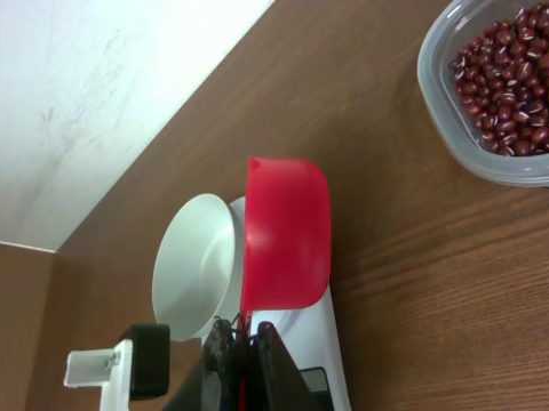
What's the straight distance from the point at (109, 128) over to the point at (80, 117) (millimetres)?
51
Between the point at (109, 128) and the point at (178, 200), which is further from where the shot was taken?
point at (109, 128)
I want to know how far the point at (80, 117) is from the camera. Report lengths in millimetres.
629
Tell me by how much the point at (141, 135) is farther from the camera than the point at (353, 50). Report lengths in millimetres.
320
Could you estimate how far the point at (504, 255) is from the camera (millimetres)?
219
